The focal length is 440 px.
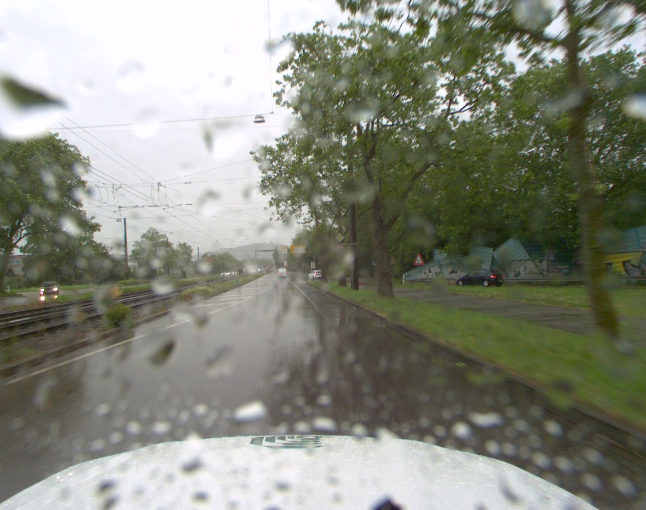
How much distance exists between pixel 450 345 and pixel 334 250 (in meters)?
20.4

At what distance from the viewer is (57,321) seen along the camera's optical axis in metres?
14.0

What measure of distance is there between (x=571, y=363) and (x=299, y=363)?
3.72 m

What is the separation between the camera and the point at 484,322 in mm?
11177

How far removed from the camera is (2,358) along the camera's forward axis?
6.57 meters

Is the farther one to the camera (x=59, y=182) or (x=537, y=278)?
(x=59, y=182)

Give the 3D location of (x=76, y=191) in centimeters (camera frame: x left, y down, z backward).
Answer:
(2667, -671, -4507)

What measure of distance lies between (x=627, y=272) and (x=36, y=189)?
4721cm

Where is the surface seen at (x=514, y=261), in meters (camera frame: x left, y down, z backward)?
(-16.91, 0.63, -41.50)

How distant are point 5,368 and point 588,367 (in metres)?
8.00

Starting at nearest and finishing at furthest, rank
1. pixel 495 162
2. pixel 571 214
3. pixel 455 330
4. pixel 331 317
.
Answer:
pixel 455 330, pixel 495 162, pixel 331 317, pixel 571 214

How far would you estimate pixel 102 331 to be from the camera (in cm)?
992

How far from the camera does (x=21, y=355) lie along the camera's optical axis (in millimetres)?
6833

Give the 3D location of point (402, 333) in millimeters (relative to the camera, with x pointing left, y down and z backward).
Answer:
(-1839, 1900, -10833)

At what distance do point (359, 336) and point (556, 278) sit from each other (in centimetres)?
1868

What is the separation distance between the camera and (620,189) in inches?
1356

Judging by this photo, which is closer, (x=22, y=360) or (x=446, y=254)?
(x=22, y=360)

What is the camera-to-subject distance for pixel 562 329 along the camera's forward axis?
34.6ft

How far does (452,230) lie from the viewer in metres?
46.2

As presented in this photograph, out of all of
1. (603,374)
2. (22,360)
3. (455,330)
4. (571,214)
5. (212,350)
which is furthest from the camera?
(571,214)

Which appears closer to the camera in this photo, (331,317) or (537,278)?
(331,317)

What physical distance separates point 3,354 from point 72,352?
1248 mm

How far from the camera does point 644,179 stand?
32.4 m
